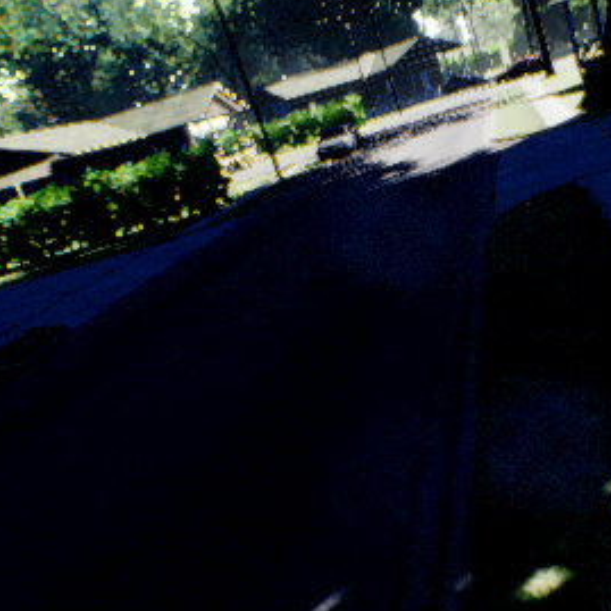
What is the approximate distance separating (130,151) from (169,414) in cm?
5021

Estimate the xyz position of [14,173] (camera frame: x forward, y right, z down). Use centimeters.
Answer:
(4838, -1666, -782)

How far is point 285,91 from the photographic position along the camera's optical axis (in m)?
80.4

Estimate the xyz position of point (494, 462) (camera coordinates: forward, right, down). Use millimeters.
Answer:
(5404, 1466, 1209)

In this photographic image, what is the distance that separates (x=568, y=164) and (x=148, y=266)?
1250 cm

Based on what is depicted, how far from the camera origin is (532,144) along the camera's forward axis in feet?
71.1

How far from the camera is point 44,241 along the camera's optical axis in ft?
120

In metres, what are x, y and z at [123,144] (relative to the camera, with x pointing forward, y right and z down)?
(56.45, -12.32, -11.53)

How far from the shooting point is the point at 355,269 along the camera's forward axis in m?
13.8

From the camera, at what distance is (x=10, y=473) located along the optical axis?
959 cm

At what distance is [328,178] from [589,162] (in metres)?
17.4

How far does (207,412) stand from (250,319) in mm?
3832

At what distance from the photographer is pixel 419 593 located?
14.8 ft

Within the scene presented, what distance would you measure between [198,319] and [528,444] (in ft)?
31.1

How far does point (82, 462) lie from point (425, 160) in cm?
2082

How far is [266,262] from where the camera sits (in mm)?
17428

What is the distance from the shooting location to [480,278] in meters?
10.1

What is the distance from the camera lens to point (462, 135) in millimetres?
32199
